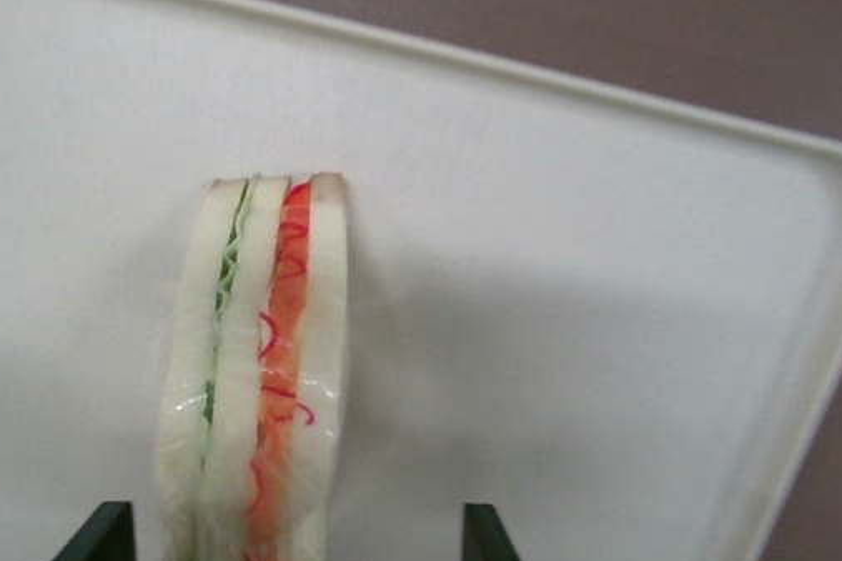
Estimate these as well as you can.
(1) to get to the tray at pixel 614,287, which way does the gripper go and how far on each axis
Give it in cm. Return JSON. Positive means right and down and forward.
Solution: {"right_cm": 11.0, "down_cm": -4.9, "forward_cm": 8.2}
